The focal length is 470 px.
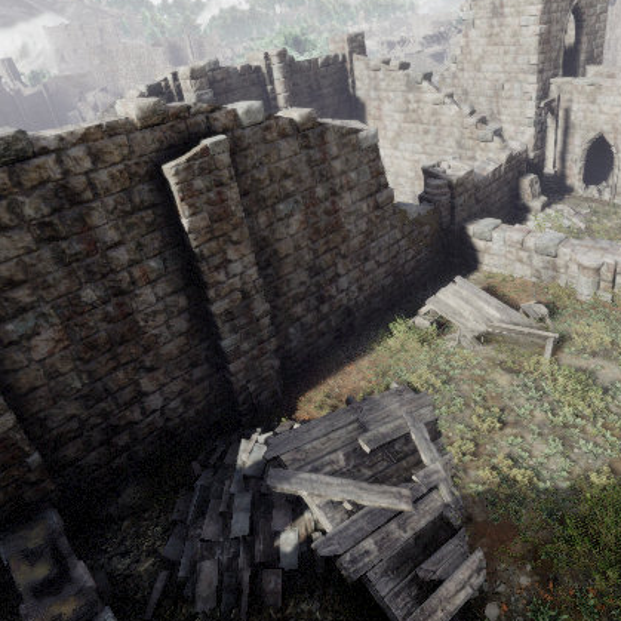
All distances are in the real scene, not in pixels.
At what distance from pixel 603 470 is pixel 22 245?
1101 centimetres

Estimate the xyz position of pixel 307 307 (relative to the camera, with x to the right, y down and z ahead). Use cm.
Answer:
(-2, -15, 1301)

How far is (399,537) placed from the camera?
8.24 meters

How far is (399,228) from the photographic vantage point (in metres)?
14.6

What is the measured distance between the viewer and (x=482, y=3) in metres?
20.6

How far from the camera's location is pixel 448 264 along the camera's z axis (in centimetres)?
1702

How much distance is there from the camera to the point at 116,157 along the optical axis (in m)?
8.60

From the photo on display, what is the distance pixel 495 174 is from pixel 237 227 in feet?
39.0

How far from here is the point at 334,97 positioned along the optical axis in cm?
2273

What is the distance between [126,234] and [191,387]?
12.9 ft

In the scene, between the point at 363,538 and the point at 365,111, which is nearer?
the point at 363,538

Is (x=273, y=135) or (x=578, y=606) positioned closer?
(x=578, y=606)

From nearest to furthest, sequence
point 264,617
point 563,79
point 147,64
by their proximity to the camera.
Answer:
point 264,617
point 563,79
point 147,64

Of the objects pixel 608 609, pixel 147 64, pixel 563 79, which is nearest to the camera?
pixel 608 609

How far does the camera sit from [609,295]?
42.5 feet

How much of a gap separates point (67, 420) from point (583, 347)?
11780 mm

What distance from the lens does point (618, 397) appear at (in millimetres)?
10154

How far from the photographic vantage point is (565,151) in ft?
70.9

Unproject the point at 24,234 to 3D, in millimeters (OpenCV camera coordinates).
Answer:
(-4565, -1293, 8193)

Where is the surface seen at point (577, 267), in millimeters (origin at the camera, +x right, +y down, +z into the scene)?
(8022, -1300, 13334)

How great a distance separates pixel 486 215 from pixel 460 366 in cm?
834

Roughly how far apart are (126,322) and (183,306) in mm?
1147
